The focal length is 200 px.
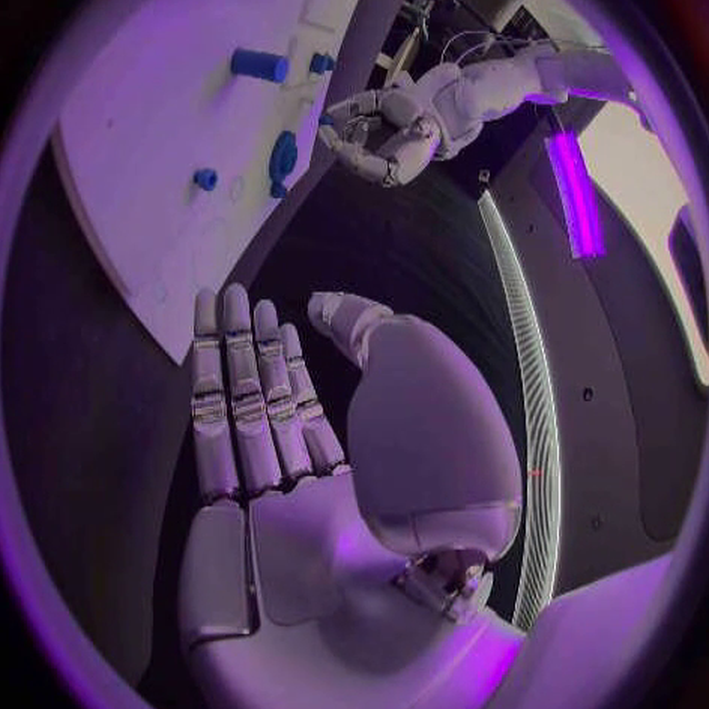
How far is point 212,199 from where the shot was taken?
5.35 inches

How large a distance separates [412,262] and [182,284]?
1.269 meters

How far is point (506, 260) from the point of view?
1913 mm

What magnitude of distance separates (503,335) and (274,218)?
1.851 m

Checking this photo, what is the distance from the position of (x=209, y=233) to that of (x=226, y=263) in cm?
6.3

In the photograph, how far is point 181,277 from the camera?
13.6cm

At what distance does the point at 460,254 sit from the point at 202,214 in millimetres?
1887

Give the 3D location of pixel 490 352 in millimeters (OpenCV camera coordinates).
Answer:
(1001, -14, 1290)

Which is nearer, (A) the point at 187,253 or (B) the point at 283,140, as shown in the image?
(A) the point at 187,253

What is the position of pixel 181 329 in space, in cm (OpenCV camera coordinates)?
(-17.9, -2.1, 16.2)

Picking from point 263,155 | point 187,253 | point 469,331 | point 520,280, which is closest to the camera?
point 187,253

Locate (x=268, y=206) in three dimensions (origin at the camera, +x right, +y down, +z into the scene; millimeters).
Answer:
(-134, -185, 265)

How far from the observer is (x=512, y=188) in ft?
6.153

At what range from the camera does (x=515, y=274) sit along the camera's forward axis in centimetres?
176.6

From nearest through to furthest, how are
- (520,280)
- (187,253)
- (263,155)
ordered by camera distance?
(187,253), (263,155), (520,280)

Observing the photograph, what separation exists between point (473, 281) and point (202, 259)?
6.025ft

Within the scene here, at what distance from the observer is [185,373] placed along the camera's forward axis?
208mm

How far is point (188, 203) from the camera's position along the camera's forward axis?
0.356 feet

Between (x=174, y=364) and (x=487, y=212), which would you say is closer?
(x=174, y=364)

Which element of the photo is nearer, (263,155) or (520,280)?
(263,155)

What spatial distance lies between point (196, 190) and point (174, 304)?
0.083m

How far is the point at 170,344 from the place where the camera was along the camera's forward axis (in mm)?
148

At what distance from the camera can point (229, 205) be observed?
0.547 ft
